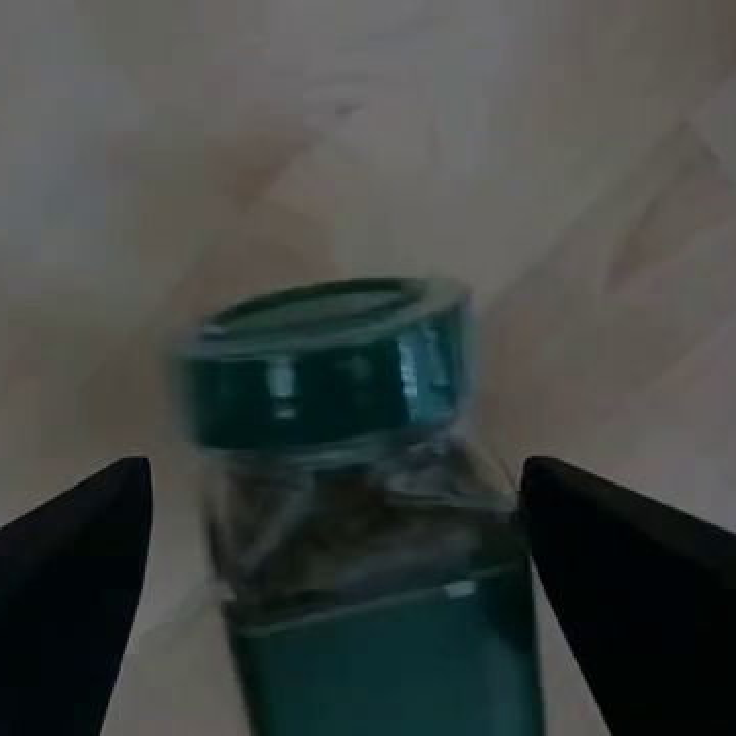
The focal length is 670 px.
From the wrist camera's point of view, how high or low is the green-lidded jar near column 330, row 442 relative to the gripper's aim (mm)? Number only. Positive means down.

-19

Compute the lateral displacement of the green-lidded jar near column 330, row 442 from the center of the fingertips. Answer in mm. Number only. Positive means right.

-4

